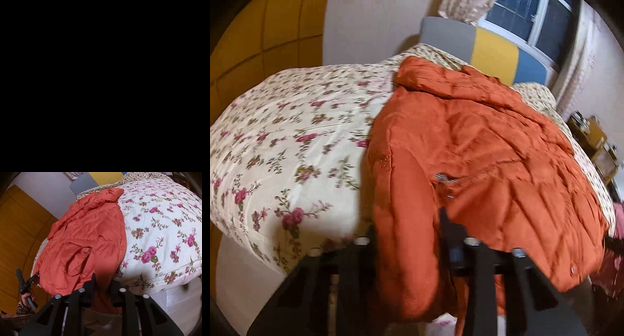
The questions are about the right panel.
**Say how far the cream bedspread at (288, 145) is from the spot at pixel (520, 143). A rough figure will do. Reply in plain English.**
The distance is about 13in.

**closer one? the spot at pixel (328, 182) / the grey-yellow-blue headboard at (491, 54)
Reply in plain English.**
That would be the spot at pixel (328, 182).

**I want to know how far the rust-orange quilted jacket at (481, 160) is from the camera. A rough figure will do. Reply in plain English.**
I'd say 7in.

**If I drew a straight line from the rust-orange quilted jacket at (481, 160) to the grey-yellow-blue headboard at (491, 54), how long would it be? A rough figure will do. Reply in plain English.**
Around 46in, point to point.

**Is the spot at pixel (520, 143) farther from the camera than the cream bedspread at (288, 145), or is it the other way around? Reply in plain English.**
It would be the spot at pixel (520, 143).

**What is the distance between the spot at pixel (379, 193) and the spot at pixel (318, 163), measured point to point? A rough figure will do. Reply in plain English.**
My estimate is 4in.

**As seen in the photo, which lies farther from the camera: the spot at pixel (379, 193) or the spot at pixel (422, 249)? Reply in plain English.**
My answer is the spot at pixel (379, 193).

